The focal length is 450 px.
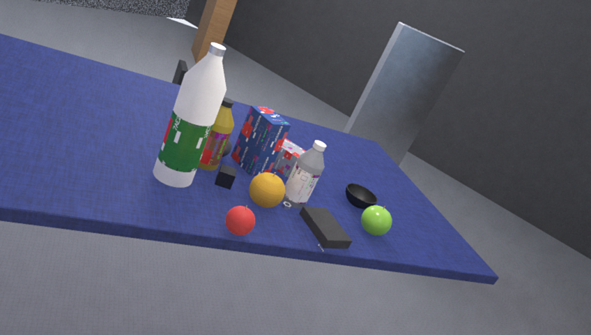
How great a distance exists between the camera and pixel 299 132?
62.98 inches

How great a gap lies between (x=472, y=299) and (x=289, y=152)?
1.764 meters

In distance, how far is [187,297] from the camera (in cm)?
164.2

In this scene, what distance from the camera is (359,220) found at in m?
1.209

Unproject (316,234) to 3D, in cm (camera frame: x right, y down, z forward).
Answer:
(4.7, 15.3, 104.2)

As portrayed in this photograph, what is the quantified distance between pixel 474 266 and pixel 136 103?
40.95 inches

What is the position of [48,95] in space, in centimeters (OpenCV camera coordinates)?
(-59.6, -17.2, 109.6)

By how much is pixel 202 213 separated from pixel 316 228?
0.265 metres

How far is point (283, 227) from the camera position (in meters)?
1.021

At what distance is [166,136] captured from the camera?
0.952 metres

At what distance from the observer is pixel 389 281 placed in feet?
7.516

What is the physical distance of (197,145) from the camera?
950 mm

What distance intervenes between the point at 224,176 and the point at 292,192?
17.2 centimetres

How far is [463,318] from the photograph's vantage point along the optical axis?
227.8cm

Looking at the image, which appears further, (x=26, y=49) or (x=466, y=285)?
(x=466, y=285)

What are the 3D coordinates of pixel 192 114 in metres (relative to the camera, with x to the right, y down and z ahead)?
(-0.207, -0.107, 0.908)

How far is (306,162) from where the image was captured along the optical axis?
3.529ft

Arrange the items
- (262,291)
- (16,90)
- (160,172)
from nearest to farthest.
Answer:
(160,172) → (16,90) → (262,291)

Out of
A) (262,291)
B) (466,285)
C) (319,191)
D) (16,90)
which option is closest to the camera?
(16,90)

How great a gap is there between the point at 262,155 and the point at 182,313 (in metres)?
0.745

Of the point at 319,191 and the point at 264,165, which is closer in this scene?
the point at 264,165

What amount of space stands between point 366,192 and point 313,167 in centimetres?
29.8
